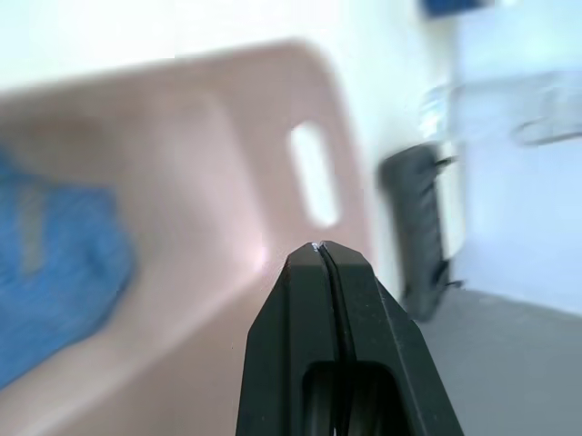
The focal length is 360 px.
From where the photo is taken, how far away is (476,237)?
559mm

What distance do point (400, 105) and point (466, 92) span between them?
0.088 meters

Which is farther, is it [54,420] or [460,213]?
[460,213]

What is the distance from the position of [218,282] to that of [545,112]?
13.83 inches

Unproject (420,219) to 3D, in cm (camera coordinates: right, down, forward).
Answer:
(14.3, 0.3, 39.4)

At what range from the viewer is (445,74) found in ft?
1.549

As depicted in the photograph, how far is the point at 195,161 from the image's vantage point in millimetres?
231

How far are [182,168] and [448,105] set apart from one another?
13.56 inches

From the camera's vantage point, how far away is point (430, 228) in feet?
1.367

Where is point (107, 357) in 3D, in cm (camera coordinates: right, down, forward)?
(-10.7, 8.2, 20.5)

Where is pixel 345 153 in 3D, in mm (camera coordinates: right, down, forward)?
(30, -35, 198)

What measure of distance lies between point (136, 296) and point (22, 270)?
7.4 centimetres

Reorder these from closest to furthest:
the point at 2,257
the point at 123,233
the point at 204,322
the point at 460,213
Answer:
the point at 2,257 < the point at 123,233 < the point at 204,322 < the point at 460,213

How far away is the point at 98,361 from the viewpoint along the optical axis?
202 mm

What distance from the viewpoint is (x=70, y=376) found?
192mm

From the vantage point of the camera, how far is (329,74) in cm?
17.4

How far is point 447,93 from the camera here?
1.432 feet

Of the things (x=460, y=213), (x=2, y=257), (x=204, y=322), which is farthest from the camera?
(x=460, y=213)

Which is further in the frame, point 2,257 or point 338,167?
point 338,167

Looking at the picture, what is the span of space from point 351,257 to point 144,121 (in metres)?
0.170

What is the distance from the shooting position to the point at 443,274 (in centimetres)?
44.4
